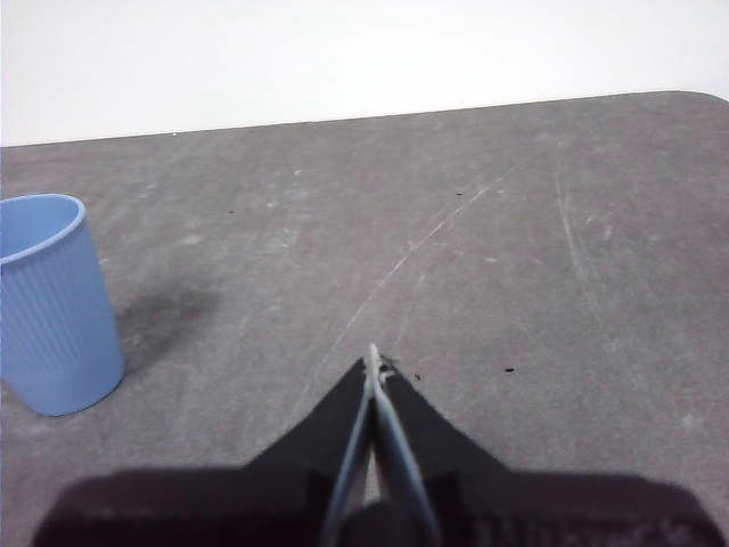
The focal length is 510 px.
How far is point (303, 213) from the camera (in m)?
0.48
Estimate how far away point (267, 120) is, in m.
0.71
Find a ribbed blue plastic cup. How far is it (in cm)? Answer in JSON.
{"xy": [62, 356], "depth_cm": 26.3}
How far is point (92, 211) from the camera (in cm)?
52.4
